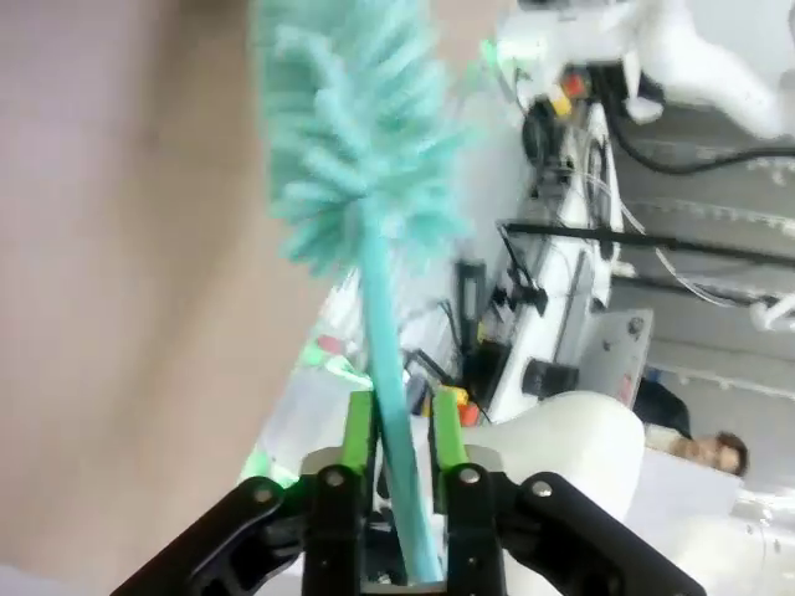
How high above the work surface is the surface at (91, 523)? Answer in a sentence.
Measured up from the work surface, the surface at (91, 523) is at 0.0 inches.

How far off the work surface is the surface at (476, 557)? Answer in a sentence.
The surface at (476, 557) is 9.8 inches above the work surface.

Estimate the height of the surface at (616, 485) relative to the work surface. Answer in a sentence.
Measured up from the work surface, the surface at (616, 485) is at 10.0 inches.

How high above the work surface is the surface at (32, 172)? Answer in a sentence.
Relative to the work surface, the height of the surface at (32, 172) is 0.0 inches.

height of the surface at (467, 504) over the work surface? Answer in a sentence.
Measured up from the work surface, the surface at (467, 504) is at 9.4 inches.

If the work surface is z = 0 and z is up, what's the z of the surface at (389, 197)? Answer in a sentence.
The surface at (389, 197) is 7.1 inches above the work surface.

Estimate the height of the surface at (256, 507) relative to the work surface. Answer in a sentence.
Relative to the work surface, the height of the surface at (256, 507) is 8.0 inches.

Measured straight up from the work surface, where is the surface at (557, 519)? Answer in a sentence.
Relative to the work surface, the height of the surface at (557, 519) is 10.2 inches.

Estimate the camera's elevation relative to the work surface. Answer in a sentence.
The lens's height over the work surface is 10.8 inches.

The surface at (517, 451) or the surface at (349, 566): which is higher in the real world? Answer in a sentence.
Of the surface at (517, 451) and the surface at (349, 566), the surface at (349, 566) is higher.

